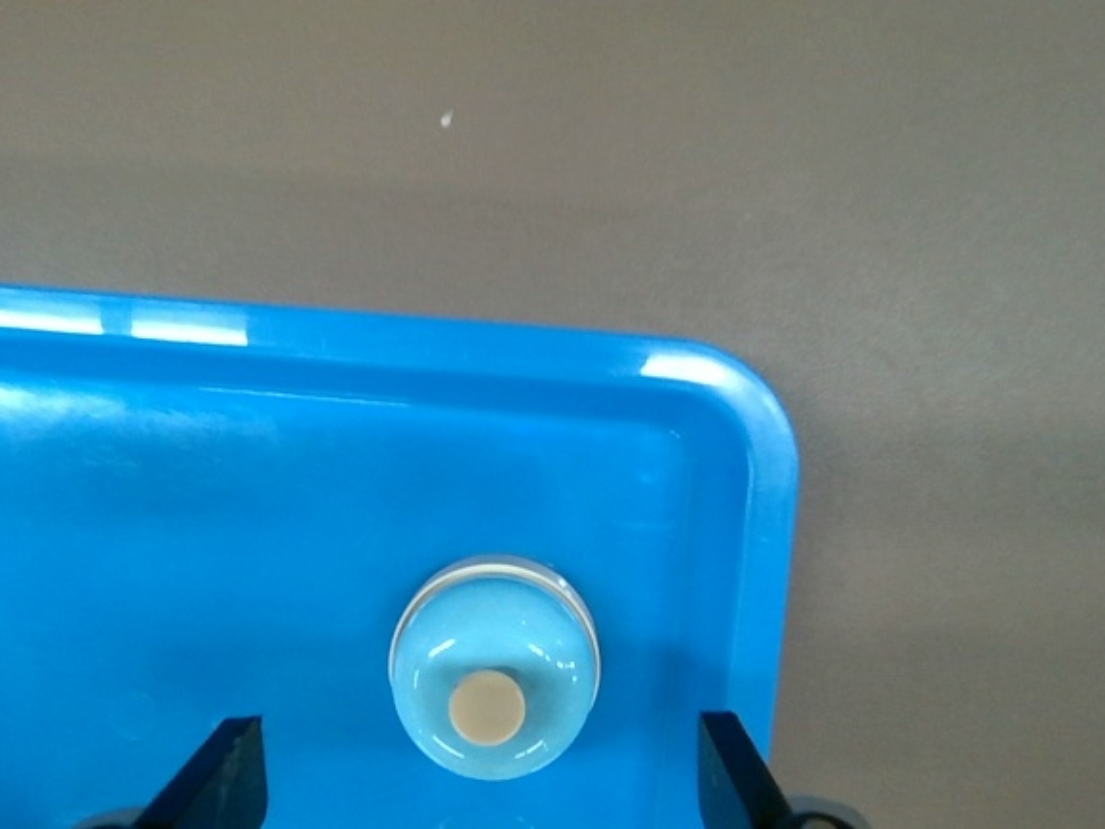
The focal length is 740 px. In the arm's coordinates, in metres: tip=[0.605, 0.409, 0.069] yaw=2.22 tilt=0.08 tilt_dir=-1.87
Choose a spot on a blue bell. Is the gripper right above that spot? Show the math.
Blue bell: at (495, 694)
Where the gripper would land: (492, 680)
Error right in the picture ≈ 0.001 m
Error up in the picture ≈ -0.004 m
Picture right, in the arm's axes = (cos(yaw), sin(yaw)) = (cos(2.22), sin(2.22)) = (-0.605, 0.797)
Picture up, in the arm's axes = (-sin(yaw), cos(yaw)) = (-0.797, -0.605)
Move = error right * picture right + error up * picture up = 0.001 * (-0.605, 0.797) + (-0.004) * (-0.797, -0.605) = (0.003, 0.003) m
New position = tip + move = (0.605, 0.409) + (0.003, 0.003) = (0.608, 0.412) m
Distance to move = sqrt(0.003^2 + 0.003^2) = 0.004 m
Lined up (within 0.02 m)? 0.004 < 0.02, so yes
